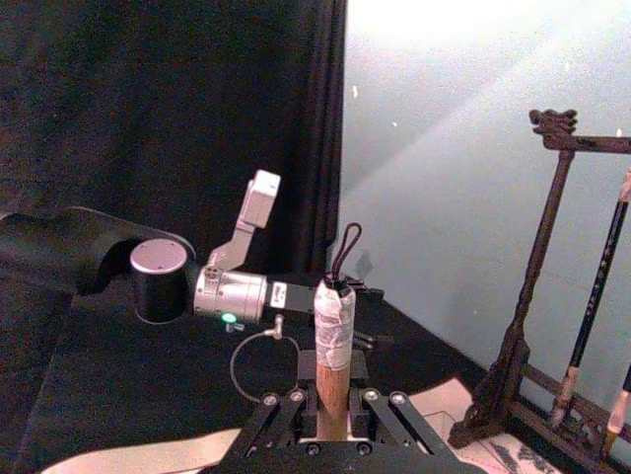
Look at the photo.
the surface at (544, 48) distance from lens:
51.8 centimeters
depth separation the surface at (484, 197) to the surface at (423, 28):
11.9 centimeters
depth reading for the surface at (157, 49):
86.0 centimeters
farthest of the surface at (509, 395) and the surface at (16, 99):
the surface at (16, 99)
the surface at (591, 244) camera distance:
47.1 centimeters
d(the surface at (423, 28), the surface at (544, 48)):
27.9 centimeters
